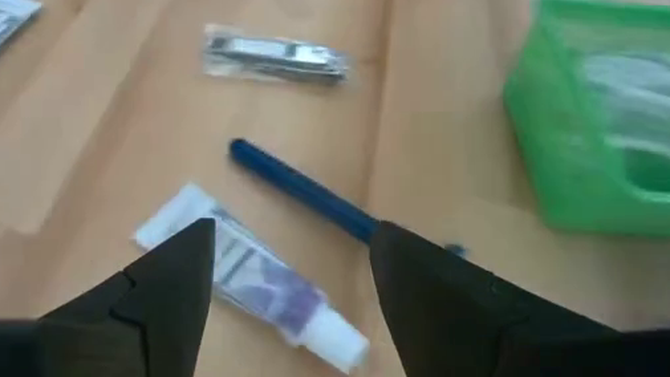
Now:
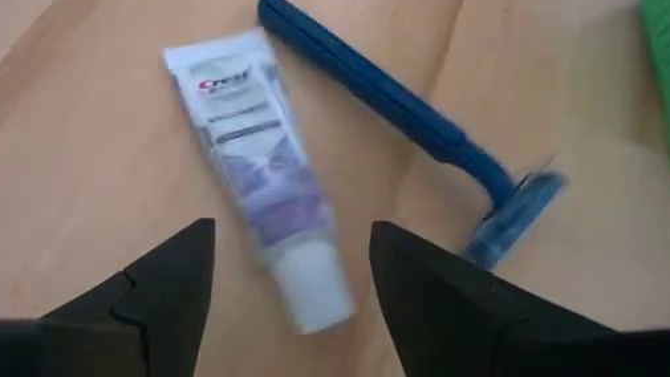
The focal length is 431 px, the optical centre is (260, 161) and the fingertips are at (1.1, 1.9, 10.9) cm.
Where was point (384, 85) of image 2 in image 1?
[331, 203]
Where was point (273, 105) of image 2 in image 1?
[240, 238]
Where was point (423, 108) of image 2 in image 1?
[361, 217]
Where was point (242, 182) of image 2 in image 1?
[258, 302]
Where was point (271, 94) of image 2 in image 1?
[233, 231]
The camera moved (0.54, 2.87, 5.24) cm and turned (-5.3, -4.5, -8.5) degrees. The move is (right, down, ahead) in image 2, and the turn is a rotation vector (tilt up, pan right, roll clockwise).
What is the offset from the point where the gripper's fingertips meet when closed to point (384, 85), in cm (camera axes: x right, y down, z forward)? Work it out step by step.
Same point in image 1: (331, 203)
Lens distortion: small
Without the rotation = (331, 203) rotated by (5.3, 4.5, 8.5) degrees = (362, 176)
Parallax in y = 176 - 85 = 91 px
Pixels from centre = 176 - 161 = 15 px
Depth = (focal length * move down - pixels from centre * move ahead) / parallax = (431 * 2.87 - 15 * 5.24) / 91 = (1236.97 - 78.6) / 91 = 1158.37 / 91 = 12.7 cm
Right of the camera = (x - centre x) * depth / focal length = (384 - 260) * 12.7 / 431 = 3.7 cm
Down from the camera = (y - centre y) * depth / focal length = (85 - 161) * 12.7 / 431 = -2.2 cm
Offset = (right, down, depth) - fingertips = (3.7, -2.2, 12.7) - (1.1, 1.9, 10.9) = (2.6, -4.1, 1.8) cm
Between the fingers? no
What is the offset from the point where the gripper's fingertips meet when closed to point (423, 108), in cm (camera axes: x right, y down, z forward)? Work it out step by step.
Same point in image 1: (361, 217)
Lens distortion: small
Without the rotation = (361, 217) rotated by (5.3, 4.5, 8.5) degrees = (390, 195)
Parallax in y = 195 - 108 = 87 px
Pixels from centre = 195 - 161 = 34 px
Depth = (focal length * move down - pixels from centre * move ahead) / parallax = (431 * 2.87 - 34 * 5.24) / 87 = (1236.97 - 178.16) / 87 = 1058.81 / 87 = 12.2 cm
Right of the camera = (x - centre x) * depth / focal length = (423 - 260) * 12.2 / 431 = 4.6 cm
Down from the camera = (y - centre y) * depth / focal length = (108 - 161) * 12.2 / 431 = -1.5 cm
Offset = (right, down, depth) - fingertips = (4.6, -1.5, 12.2) - (1.1, 1.9, 10.9) = (3.5, -3.4, 1.3) cm
Between the fingers? no
